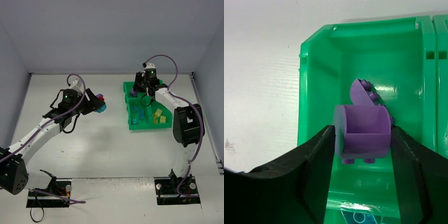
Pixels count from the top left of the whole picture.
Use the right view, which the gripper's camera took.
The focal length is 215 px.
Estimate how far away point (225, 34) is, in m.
0.320
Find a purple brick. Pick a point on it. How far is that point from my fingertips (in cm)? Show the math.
Where the fingertips would meet: at (361, 130), depth: about 14.9 cm
Purple brick: at (362, 132), depth: about 14.8 cm
Forward = object depth - fingertip depth = 14.8 - 14.9 = -0.1 cm
Right of the fingertips: about 0.1 cm
Down from the fingertips: about 0.1 cm
Straight-line distance = sqrt(forward^2 + right^2 + down^2) = sqrt((-0.1)^2 + 0.1^2 + 0.1^2) = 0.2 cm
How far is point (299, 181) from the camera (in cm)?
7.4
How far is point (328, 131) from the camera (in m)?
0.132
